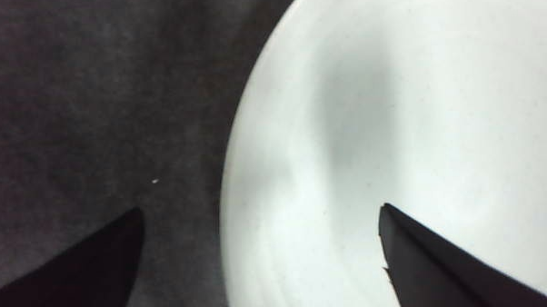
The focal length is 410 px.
Say whether the arm needs to shift left or right to align with the white plate @ <392, 127>.
=> Right
find the forward offset of the white plate @ <392, 127> from the fingertips along the gripper's pointing direction
Use centimetres.
=> ~3.6 cm
